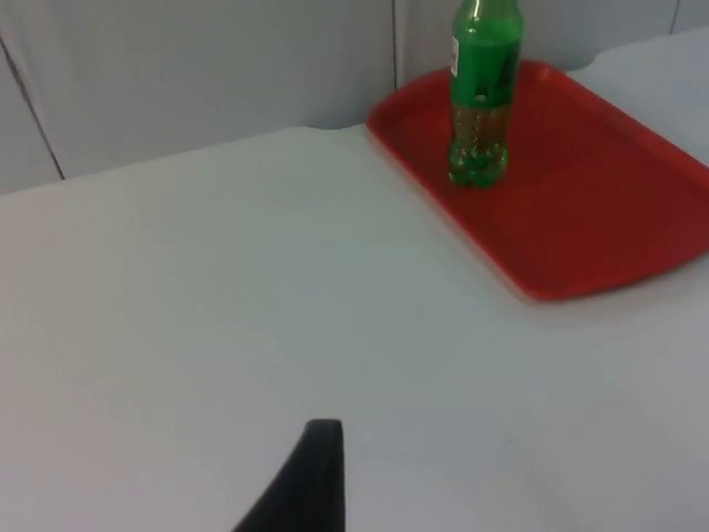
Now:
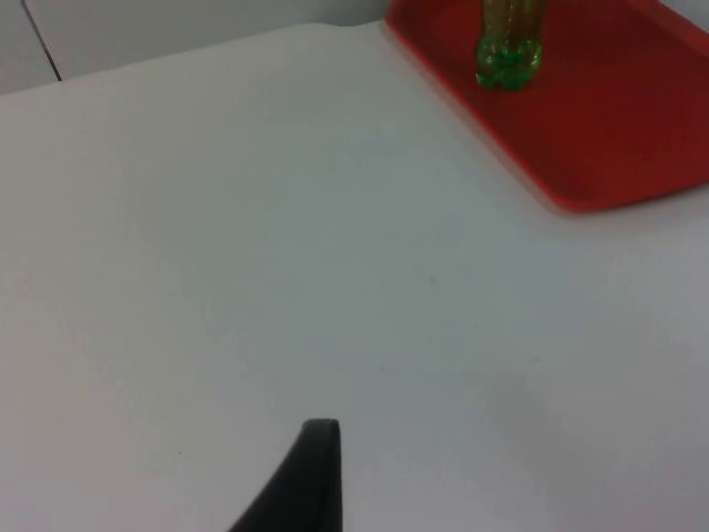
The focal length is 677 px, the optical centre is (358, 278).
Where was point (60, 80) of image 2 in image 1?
[63, 179]
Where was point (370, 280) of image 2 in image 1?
[353, 367]
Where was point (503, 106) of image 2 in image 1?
[474, 203]
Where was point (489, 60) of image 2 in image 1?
[460, 162]
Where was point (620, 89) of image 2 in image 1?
[581, 187]
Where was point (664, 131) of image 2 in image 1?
[621, 226]
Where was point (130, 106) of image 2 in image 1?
[129, 204]
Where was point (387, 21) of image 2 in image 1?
[367, 125]
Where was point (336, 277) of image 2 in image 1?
[321, 364]
